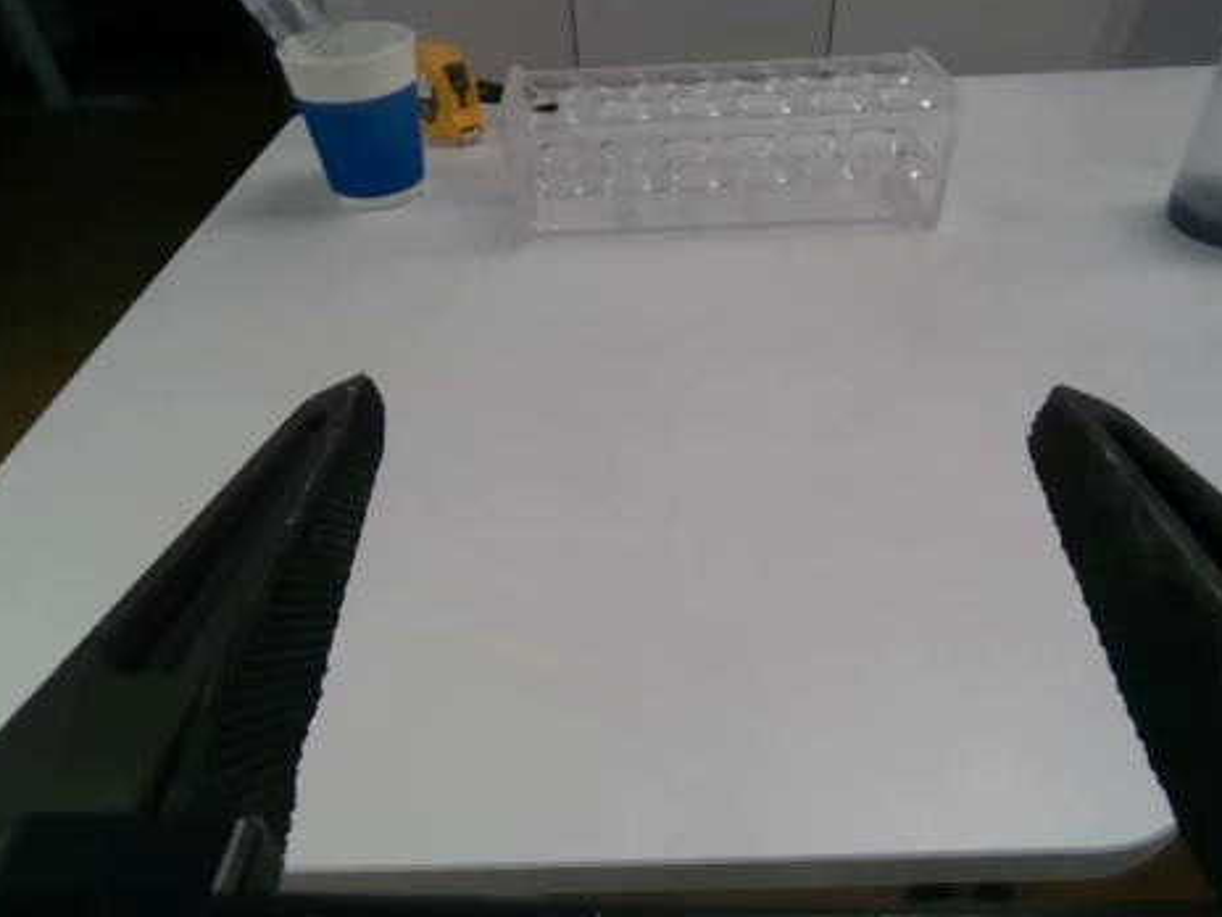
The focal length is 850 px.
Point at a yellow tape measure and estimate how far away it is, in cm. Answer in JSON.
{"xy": [451, 114], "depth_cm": 58.2}
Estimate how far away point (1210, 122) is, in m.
0.41
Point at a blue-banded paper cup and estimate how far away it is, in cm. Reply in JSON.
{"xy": [354, 77], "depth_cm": 46.6}
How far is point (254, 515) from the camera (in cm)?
9.0
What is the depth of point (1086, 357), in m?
0.37
